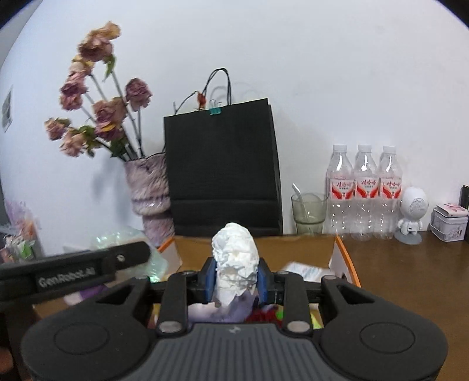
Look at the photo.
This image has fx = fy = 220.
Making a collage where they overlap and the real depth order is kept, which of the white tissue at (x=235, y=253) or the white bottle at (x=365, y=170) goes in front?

the white tissue

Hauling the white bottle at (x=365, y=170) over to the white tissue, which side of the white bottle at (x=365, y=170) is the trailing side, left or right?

right

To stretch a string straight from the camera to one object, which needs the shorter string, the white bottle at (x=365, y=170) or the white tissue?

the white tissue

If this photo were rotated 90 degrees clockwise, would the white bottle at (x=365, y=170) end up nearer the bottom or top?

bottom

